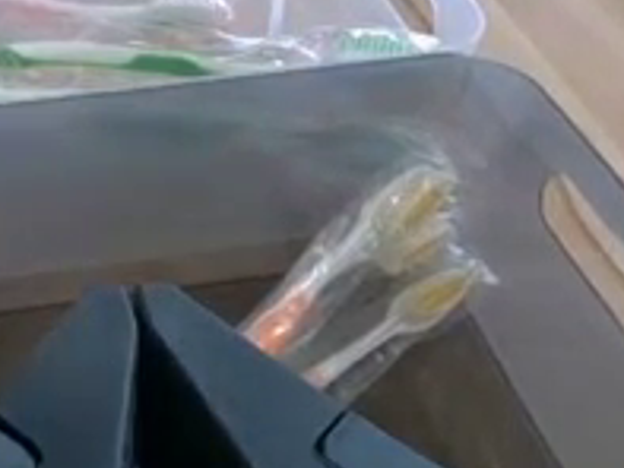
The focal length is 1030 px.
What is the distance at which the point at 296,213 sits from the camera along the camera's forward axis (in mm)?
354

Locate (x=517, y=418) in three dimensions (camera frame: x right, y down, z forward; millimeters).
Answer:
(59, 55, 339)

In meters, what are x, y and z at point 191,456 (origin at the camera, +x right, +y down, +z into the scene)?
(-0.009, 0.017, 0.081)

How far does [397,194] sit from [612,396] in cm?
8.6

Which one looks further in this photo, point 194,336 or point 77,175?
point 77,175

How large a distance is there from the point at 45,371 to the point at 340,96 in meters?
0.256

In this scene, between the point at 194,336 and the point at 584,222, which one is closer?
the point at 194,336

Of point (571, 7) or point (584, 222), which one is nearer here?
point (584, 222)

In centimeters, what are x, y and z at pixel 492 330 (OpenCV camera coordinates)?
(5.4, 3.0, 35.3)

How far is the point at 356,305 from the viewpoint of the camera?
1.108 feet

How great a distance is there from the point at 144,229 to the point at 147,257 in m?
0.013

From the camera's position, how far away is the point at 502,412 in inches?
13.35

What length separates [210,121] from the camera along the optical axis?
0.318m

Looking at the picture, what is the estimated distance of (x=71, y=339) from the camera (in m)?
0.089

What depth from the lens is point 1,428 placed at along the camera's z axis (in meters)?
0.071

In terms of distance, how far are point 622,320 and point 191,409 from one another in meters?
0.252

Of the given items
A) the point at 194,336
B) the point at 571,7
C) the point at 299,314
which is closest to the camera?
the point at 194,336

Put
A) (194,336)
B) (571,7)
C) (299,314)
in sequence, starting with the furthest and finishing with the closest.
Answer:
(571,7), (299,314), (194,336)

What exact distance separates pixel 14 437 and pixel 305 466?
2.0 centimetres

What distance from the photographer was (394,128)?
0.345m

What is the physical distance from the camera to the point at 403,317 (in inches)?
13.65

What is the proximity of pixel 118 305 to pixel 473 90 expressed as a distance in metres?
0.253

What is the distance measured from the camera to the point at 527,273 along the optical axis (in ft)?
1.109
